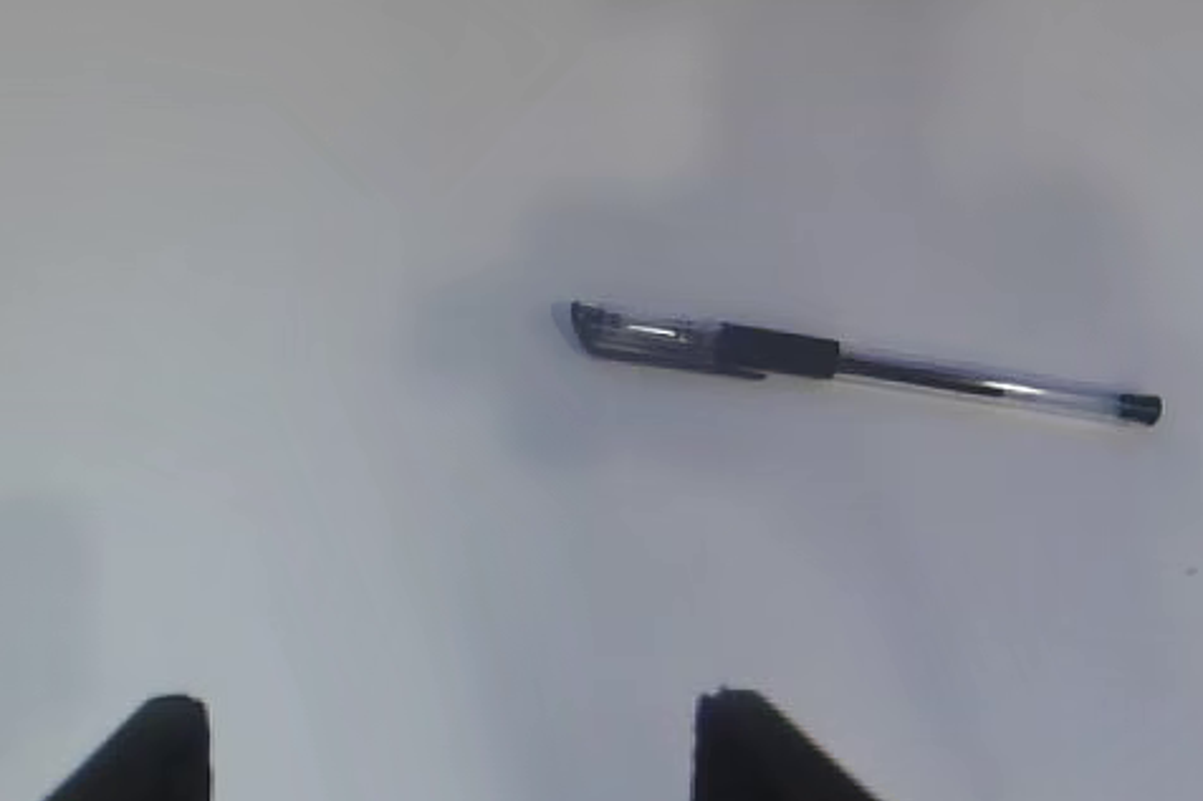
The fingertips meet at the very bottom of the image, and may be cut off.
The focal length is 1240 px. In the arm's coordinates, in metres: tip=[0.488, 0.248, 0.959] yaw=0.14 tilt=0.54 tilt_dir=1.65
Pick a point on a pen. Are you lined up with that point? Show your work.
Pen: at (729, 349)
Where the gripper would land: (411, 715)
Gap right in the image: about 0.078 m
Gap up in the image: about 0.091 m
Image right, in the arm's axes = (cos(yaw), sin(yaw)) = (cos(0.14), sin(0.14)) = (0.990, 0.140)
Image up, in the arm's axes = (-sin(yaw), cos(yaw)) = (-0.140, 0.990)
Move = gap right * image right + gap up * image up = 0.078 * (0.990, 0.140) + 0.091 * (-0.140, 0.990) = (0.064, 0.101) m
New position = tip + move = (0.488, 0.248) + (0.064, 0.101) = (0.552, 0.349) m
Length of the move = sqrt(0.064^2 + 0.101^2) = 0.120 m
Lined up (within 0.02 m)? 0.120 >= 0.02, so no
